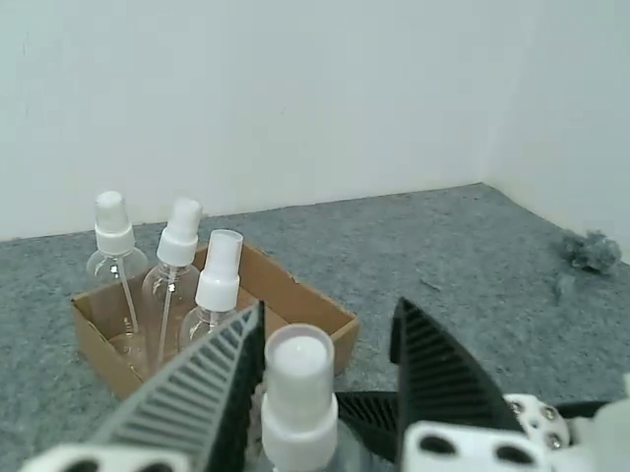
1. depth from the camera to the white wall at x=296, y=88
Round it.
58 centimeters
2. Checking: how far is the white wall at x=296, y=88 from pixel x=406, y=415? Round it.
55 centimeters
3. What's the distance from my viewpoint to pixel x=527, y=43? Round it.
73 centimeters
